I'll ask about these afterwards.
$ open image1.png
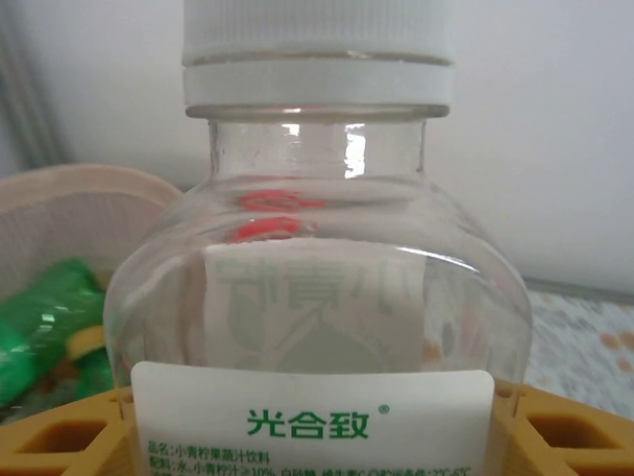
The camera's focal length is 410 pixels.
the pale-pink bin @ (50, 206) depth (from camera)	28.0 centimetres
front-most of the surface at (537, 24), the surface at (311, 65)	the surface at (311, 65)
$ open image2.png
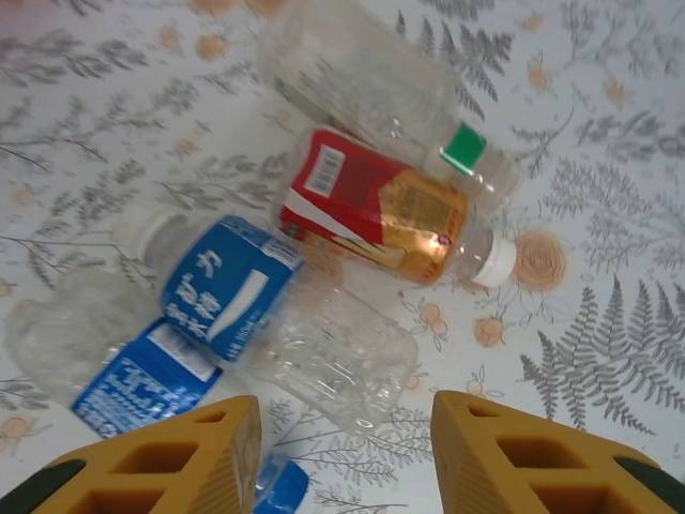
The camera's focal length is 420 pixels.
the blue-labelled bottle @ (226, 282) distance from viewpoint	18.8 centimetres
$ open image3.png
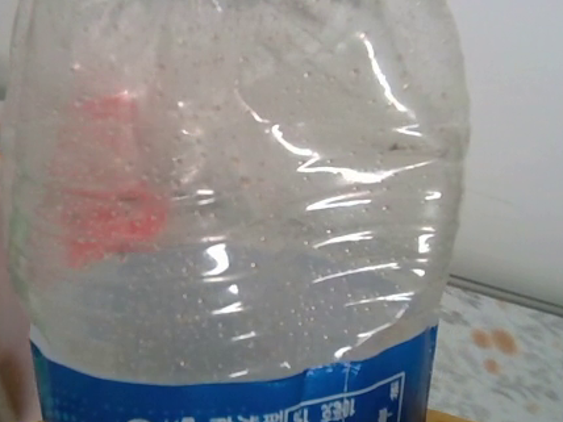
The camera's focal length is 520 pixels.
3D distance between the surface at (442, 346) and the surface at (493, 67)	33.9 centimetres
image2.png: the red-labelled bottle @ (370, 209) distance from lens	20.5 centimetres
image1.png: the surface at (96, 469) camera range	6.0 centimetres
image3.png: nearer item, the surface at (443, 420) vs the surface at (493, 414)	the surface at (443, 420)
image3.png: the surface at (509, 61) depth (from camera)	56.1 centimetres
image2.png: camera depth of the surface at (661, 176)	29.2 centimetres
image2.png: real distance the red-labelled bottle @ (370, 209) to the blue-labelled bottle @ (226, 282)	7.6 centimetres
